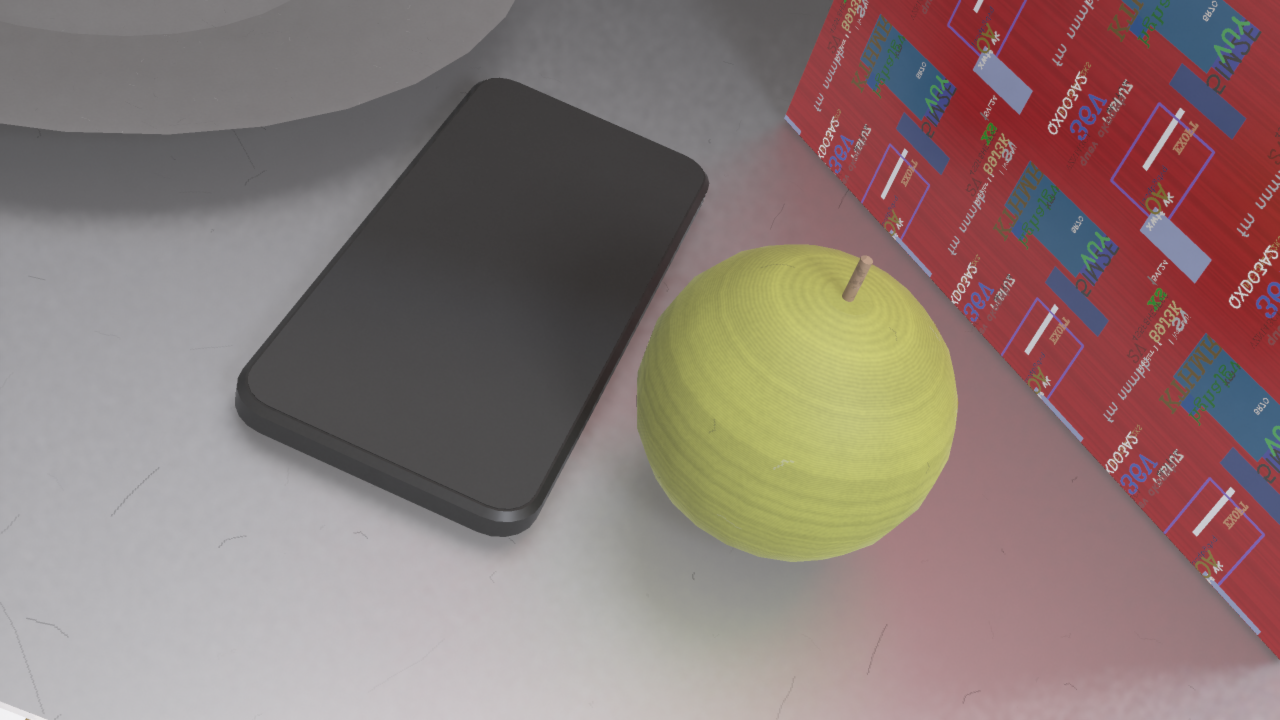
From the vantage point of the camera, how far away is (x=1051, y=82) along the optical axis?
36.6 cm

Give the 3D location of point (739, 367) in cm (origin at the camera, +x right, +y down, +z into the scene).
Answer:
(1.9, 0.1, 29.2)

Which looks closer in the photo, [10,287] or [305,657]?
[305,657]

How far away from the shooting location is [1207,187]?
338 millimetres

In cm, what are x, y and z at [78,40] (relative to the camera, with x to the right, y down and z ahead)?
(-13.9, -7.9, 37.9)

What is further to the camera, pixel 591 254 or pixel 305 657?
pixel 591 254

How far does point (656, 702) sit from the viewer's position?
297mm

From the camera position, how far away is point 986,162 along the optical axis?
15.29 inches

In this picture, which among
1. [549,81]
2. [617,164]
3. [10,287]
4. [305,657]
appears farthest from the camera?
[549,81]

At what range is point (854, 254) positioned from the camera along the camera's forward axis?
414mm

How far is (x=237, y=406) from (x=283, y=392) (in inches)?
0.40

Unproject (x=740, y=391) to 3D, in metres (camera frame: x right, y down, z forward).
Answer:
(0.019, 0.006, 0.291)

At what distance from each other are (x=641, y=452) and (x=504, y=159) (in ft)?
0.30

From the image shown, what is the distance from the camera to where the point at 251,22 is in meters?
0.40

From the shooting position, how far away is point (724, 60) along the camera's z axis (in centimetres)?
46.3

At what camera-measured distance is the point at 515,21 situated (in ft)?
1.47

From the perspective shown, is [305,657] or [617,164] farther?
[617,164]

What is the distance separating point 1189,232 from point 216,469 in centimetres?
21.8

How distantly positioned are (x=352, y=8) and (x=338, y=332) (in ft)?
0.40

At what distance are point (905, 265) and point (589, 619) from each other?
158 mm

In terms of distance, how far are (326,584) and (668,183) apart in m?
0.15

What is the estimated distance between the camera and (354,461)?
311 mm

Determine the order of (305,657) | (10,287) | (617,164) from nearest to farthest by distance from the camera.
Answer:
(305,657)
(10,287)
(617,164)
